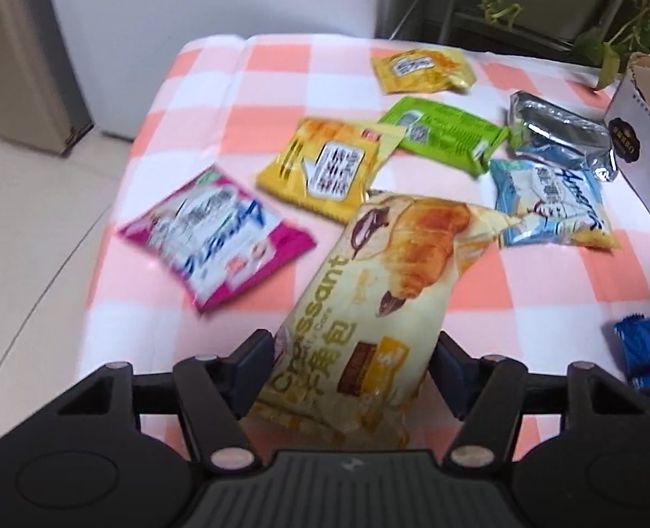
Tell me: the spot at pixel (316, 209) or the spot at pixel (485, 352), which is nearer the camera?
The spot at pixel (485, 352).
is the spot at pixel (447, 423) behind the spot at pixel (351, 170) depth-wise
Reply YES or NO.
NO.
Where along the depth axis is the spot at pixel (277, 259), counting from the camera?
19.5 cm.
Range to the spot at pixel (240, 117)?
27.7 cm.
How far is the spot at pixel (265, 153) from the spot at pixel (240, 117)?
4.7 cm.
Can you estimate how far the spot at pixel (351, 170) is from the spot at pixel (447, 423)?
14.4 cm.
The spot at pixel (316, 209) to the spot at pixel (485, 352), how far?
11.6 cm.
